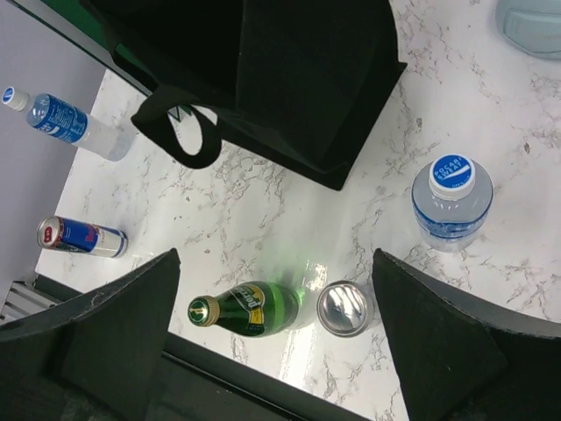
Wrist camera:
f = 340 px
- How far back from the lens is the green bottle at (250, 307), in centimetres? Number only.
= 36.7
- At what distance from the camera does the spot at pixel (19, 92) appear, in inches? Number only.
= 20.6
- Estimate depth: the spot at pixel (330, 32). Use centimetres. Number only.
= 33.1
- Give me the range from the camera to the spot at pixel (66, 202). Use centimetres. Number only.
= 73.2
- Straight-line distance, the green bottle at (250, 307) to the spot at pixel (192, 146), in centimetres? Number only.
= 35.9
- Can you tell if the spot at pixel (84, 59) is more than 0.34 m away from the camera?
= Yep.
